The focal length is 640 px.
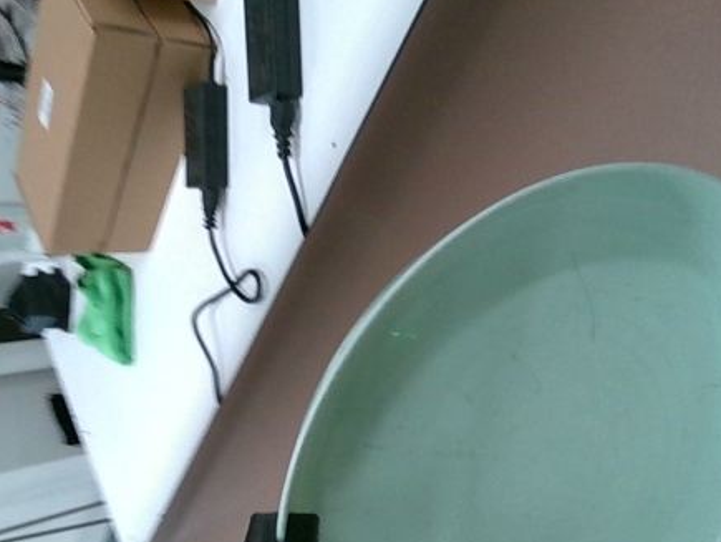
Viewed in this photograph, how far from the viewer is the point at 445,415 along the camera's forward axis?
6.39 inches

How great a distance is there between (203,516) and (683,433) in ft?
2.275

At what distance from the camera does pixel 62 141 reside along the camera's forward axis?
651mm

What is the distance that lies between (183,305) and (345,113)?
1.150ft

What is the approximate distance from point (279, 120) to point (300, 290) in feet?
0.494

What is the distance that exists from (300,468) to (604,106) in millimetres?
297

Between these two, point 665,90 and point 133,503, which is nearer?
point 665,90

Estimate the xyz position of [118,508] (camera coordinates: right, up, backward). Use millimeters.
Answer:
(-389, -381, -988)

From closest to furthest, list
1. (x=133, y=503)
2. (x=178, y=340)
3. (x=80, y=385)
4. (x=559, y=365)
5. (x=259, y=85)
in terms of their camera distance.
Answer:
(x=559, y=365) < (x=259, y=85) < (x=178, y=340) < (x=133, y=503) < (x=80, y=385)

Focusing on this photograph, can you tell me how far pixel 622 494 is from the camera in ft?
0.623

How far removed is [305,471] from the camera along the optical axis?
143 millimetres

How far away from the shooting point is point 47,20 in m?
0.657

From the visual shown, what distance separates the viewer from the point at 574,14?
0.375m

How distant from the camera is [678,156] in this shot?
0.335 m

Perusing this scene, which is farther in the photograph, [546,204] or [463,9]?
[463,9]

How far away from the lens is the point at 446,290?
0.496 feet

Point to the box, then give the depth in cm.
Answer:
(93, 111), 62.5 cm

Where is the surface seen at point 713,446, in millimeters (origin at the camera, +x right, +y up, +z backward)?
(107, -54, -198)
